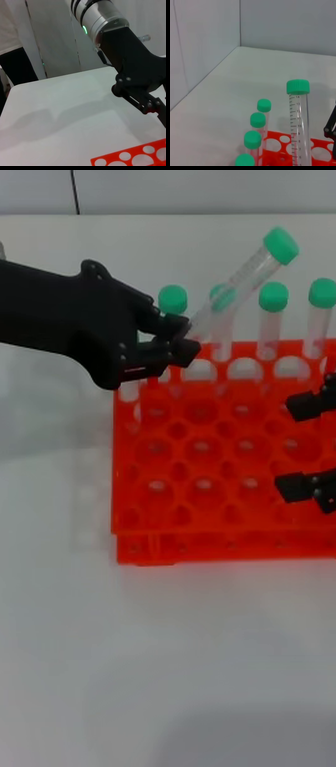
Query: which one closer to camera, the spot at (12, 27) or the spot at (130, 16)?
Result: spot at (12, 27)
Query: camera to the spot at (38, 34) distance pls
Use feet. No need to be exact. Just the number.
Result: 6
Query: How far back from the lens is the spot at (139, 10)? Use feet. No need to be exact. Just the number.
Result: 4
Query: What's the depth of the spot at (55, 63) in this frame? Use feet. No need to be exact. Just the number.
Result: 7
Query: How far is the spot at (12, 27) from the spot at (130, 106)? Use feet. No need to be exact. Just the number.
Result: 3
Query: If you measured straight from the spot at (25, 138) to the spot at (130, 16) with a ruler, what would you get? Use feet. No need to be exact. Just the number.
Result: 4
